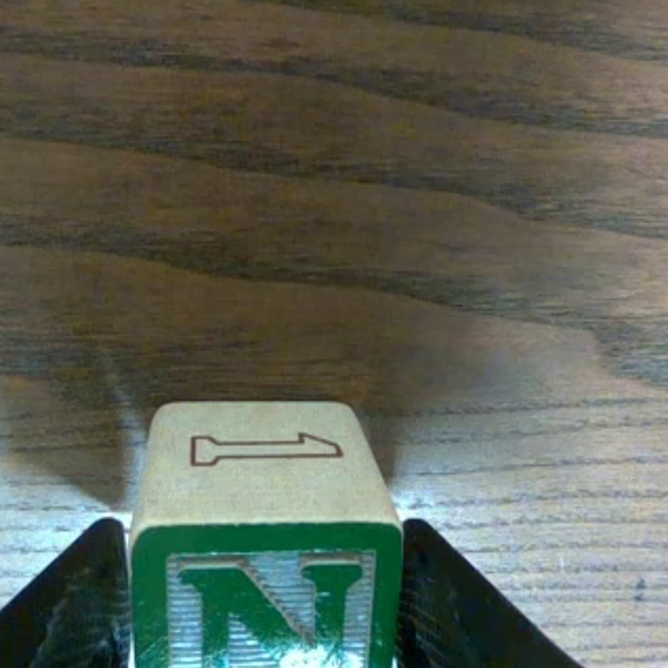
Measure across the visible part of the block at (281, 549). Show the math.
Actual size ≈ 2.9 cm
Opposite edges: (133, 549), (400, 549)
Size in pixels = 400 − 133 = 267 px
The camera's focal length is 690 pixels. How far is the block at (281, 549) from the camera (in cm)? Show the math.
Depth = focal length × actual size ÷ size in pixels = 690 × 2.9 ÷ 267 = 7.5 cm
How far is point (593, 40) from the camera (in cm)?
8.8
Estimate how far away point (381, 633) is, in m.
0.077
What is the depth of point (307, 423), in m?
0.094
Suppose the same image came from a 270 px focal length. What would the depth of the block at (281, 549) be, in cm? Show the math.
Depth = focal length × actual size ÷ size in pixels = 270 × 2.9 ÷ 267 = 2.9 cm
